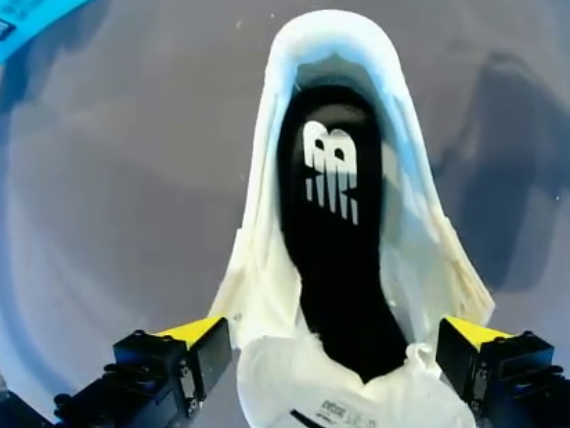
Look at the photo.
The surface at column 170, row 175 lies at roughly 216 mm from the camera.
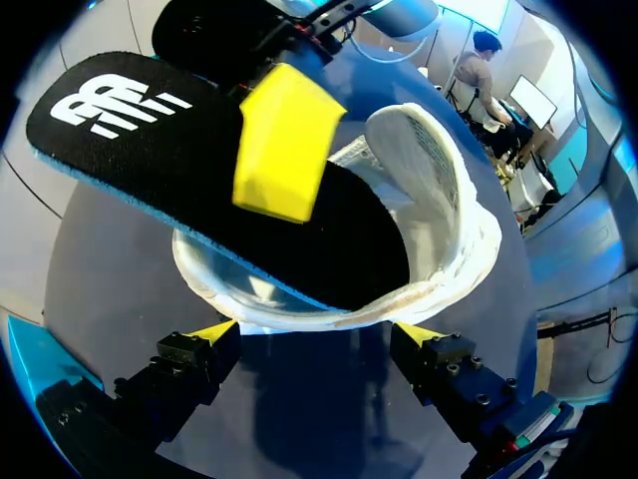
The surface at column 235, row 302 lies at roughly 94 mm from the camera.
